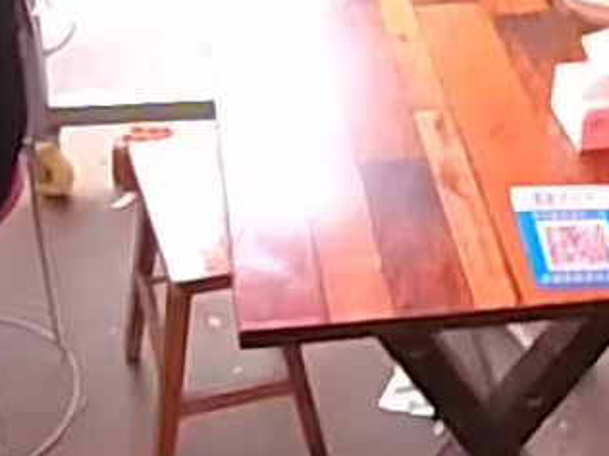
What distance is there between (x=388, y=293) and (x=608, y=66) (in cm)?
36.9

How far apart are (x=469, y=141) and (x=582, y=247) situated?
7.28 inches

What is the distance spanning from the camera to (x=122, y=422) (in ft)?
6.300

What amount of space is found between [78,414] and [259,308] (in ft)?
3.234

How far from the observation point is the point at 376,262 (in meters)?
1.088

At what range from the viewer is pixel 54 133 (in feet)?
7.584

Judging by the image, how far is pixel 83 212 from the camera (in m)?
2.383

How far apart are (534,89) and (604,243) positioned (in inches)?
9.94

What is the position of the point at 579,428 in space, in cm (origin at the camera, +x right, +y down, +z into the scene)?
(43.6, 31.8, 190.9)

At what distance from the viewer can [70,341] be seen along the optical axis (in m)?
1.983

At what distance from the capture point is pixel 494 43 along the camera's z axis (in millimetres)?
1375

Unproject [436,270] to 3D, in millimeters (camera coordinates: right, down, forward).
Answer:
(117, 37, 1068)

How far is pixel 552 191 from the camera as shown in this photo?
1161 millimetres

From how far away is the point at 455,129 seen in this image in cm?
124.3

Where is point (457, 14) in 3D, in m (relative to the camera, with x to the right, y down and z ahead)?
(0.184, -0.257, 1.433)

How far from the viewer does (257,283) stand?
1.062 m

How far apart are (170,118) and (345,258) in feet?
4.734
